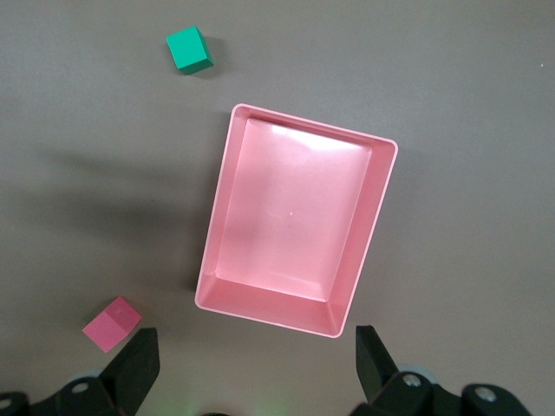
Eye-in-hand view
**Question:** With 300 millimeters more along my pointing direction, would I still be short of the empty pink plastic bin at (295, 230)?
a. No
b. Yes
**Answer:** b. Yes

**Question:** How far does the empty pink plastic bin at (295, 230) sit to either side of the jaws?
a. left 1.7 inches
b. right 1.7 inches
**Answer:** b. right 1.7 inches

